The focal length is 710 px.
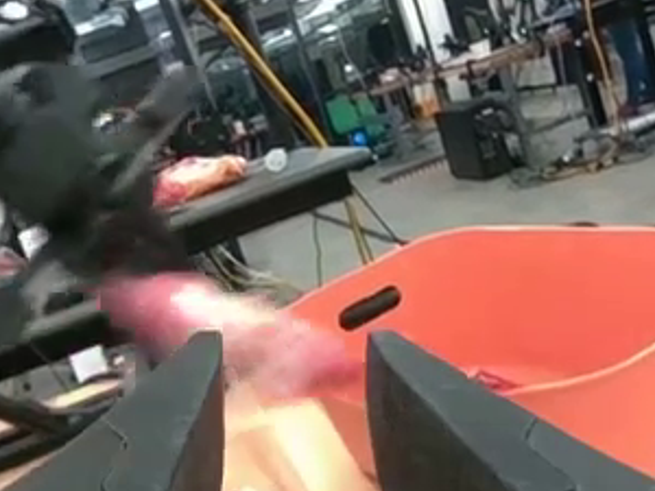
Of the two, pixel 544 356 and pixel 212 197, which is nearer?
pixel 544 356

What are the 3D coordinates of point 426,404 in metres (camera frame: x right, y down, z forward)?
(0.011, 0.018, 0.083)

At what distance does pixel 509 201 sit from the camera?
13.421ft

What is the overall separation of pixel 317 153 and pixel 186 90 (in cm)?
79.3

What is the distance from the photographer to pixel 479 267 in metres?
0.57

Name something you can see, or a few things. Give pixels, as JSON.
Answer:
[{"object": "basket", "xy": [490, 380]}]

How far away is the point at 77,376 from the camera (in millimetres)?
874

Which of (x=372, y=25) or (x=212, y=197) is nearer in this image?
(x=212, y=197)

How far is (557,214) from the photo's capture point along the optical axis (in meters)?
3.61

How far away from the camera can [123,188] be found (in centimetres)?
36.7

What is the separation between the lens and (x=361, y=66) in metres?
5.18

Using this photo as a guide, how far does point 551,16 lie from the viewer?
4.12 meters

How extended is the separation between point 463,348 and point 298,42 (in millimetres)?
4752

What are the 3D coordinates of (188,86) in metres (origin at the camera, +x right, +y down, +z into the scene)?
(-0.081, -0.092, 0.400)

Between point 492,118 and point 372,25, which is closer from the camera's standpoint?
point 492,118

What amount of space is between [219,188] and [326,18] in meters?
4.24

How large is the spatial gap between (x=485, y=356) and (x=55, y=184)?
0.38m

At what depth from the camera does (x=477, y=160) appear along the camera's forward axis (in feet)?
15.12
